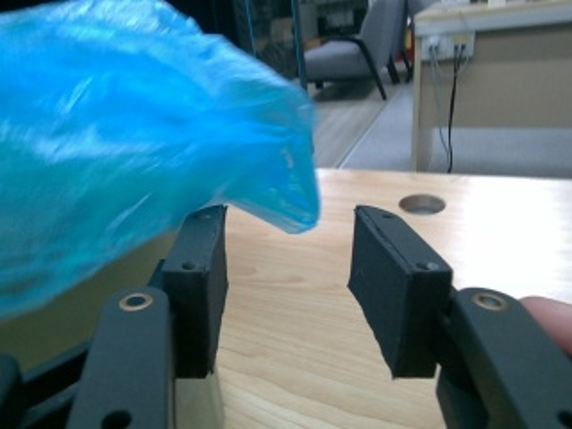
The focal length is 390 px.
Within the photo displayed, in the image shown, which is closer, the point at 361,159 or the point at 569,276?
the point at 569,276

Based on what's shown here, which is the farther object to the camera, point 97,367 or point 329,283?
point 329,283

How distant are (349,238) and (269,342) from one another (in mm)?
155

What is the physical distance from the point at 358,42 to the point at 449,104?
1.902 metres

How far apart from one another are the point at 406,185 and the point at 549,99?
1245 millimetres

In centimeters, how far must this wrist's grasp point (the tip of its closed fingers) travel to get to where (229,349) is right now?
22.1

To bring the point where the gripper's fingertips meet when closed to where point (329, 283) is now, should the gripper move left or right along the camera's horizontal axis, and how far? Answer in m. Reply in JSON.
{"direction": "right", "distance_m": 0.039}

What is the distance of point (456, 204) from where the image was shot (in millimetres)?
447

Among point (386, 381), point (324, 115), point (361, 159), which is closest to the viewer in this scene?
point (386, 381)

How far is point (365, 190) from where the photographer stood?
50.6 centimetres

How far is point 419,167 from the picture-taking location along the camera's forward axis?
1.822 metres

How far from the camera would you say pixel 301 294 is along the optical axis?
0.351 meters

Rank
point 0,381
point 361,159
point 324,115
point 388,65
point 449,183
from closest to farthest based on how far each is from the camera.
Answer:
point 0,381
point 449,183
point 361,159
point 324,115
point 388,65

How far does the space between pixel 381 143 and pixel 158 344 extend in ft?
8.188

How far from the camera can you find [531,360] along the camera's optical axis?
0.061m

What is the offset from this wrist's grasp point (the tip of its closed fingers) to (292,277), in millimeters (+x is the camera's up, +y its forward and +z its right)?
(-54, 259, 5)

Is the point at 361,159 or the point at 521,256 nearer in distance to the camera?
the point at 521,256

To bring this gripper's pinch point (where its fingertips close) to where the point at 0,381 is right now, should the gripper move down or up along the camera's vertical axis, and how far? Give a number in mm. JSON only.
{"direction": "down", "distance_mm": 18}

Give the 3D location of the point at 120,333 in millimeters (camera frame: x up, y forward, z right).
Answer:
(-19, 61, -27)

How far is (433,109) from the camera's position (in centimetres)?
158.8

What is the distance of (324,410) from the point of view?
0.251m

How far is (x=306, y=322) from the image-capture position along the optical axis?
0.320 meters

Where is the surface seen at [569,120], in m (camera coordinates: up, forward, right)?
(0.330, 1.430, 0.991)

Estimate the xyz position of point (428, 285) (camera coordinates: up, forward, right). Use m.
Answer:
(-0.014, 0.077, 0.027)

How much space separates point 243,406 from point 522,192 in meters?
0.383

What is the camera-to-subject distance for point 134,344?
59 millimetres

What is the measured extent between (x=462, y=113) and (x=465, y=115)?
0.049 feet
